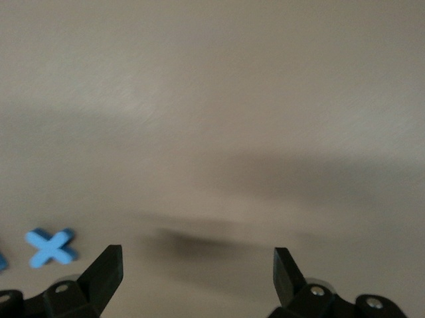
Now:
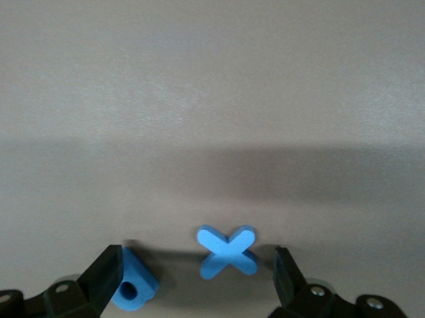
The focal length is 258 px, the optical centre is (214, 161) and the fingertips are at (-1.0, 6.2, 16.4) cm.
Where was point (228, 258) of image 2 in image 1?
[49, 252]
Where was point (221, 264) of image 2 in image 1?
[44, 256]
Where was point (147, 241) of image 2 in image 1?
out of view
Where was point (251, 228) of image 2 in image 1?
[70, 230]
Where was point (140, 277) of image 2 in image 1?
out of view
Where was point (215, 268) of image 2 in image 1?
[40, 259]
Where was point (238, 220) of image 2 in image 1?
[62, 224]
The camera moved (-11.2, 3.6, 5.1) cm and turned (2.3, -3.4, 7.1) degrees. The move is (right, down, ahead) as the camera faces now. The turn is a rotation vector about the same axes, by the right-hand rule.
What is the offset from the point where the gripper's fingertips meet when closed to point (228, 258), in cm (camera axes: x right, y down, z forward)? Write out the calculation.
Match in image 1: (49, 252)
Lens distortion: small
Corrected for the turn = (49, 252) rotated by (-2.3, 3.4, -7.1) degrees = (80, 279)
Parallax in x = 80 - 228 = -148 px
Pixels from centre = 80 - 214 = -134 px
Depth = (focal length * move right - pixels from centre * move ahead) / parallax = (258 * (-11.2) - (-134) * 5.1) / (-148) = (-2889.6 - (-683.4)) / (-148) = -2206.2 / (-148) = 14.9 cm
Right of the camera = (x - centre x) * depth / focal length = (228 - 214) * 14.9 / 258 = 0.8 cm
Down from the camera = (y - centre y) * depth / focal length = (258 - 161) * 14.9 / 258 = 5.6 cm
From the fingertips = (right, down, depth) - fingertips = (0.8, 5.6, 14.9) - (-1.0, 6.2, 16.4) = (1.8, -0.6, -1.5) cm
Is that point where the fingertips would close? yes
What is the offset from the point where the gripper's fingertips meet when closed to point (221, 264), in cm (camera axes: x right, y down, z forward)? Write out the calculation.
Match in image 1: (44, 256)
Lens distortion: small
Corrected for the turn = (44, 256) rotated by (-2.3, 3.4, -7.1) degrees = (76, 283)
Parallax in x = 76 - 221 = -145 px
Pixels from centre = 76 - 214 = -138 px
Depth = (focal length * move right - pixels from centre * move ahead) / parallax = (258 * (-11.2) - (-138) * 5.1) / (-145) = (-2889.6 - (-703.8)) / (-145) = -2185.8 / (-145) = 15.1 cm
Right of the camera = (x - centre x) * depth / focal length = (221 - 214) * 15.1 / 258 = 0.4 cm
Down from the camera = (y - centre y) * depth / focal length = (264 - 161) * 15.1 / 258 = 6.0 cm
From the fingertips = (right, down, depth) - fingertips = (0.4, 6.0, 15.1) - (-1.0, 6.2, 16.4) = (1.4, -0.2, -1.3) cm
Is that point where the fingertips would close? yes
